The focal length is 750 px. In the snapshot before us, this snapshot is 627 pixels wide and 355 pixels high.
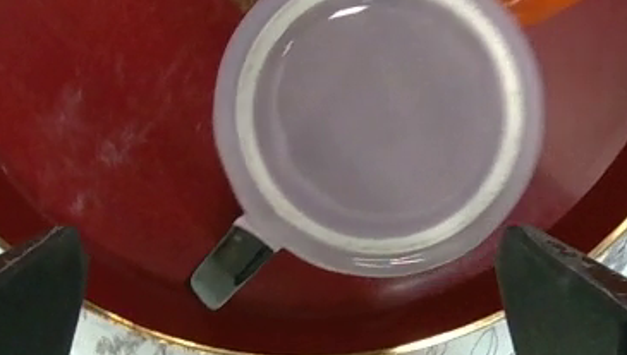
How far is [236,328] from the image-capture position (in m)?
0.260

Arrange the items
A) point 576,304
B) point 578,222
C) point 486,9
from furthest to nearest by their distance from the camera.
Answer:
point 578,222 → point 486,9 → point 576,304

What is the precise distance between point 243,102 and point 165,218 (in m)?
0.102

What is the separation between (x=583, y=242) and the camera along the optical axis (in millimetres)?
251

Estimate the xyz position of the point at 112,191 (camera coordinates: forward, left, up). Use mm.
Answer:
(271, 74, -5)

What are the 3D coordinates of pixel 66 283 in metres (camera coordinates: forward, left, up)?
(0.138, 0.046, -0.020)

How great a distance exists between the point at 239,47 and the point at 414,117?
4.7cm

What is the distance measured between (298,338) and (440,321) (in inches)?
1.92

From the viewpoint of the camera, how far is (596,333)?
104 millimetres

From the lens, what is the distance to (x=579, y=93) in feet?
0.878

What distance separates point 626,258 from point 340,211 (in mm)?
141

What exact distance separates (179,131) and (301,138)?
9.7cm

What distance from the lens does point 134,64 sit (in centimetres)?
27.0

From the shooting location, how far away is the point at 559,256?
0.401 feet

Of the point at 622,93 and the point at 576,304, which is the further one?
the point at 622,93

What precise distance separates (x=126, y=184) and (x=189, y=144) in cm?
2.8

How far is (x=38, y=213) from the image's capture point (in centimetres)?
26.9

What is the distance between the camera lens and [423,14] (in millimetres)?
183

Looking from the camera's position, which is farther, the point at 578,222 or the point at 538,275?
the point at 578,222

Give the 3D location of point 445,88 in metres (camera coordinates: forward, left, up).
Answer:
(0.186, -0.033, 0.022)

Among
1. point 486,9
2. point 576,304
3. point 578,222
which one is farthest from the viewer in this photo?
point 578,222

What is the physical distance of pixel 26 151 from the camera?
27.1 centimetres

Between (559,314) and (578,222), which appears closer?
(559,314)
